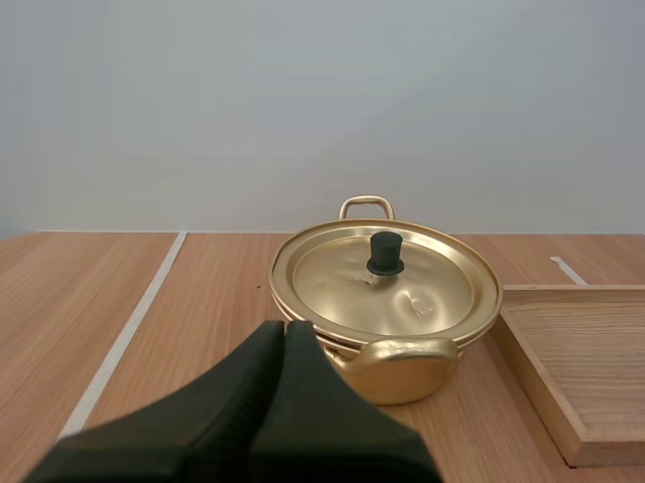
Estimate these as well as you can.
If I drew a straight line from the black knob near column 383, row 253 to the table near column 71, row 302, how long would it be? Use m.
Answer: It's about 0.292 meters.
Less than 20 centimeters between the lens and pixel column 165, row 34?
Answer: no
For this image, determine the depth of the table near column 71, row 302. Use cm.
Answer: Maybe 35.8 centimeters.
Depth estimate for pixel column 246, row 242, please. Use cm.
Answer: Around 46.9 centimeters.
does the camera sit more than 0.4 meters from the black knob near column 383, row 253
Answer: no
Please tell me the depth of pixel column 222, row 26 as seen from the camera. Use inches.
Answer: The camera is 14.9 inches from pixel column 222, row 26.
